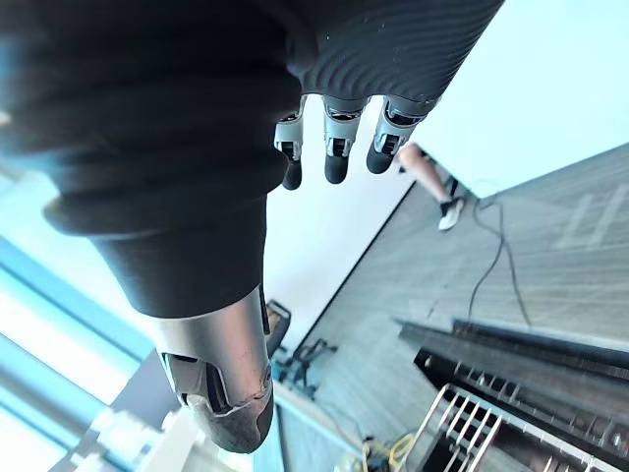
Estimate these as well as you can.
closer to camera (the spot at column 219, row 340 vs the spot at column 583, row 358):
The spot at column 219, row 340.
the spot at column 578, row 204 observed depth:
101.3 cm.
range to the spot at column 227, row 443:
10.3 cm.
the spot at column 157, row 316-the spot at column 563, row 290 closer to camera:
The spot at column 157, row 316.
distance camera to the spot at column 263, row 114:
5.8 cm.
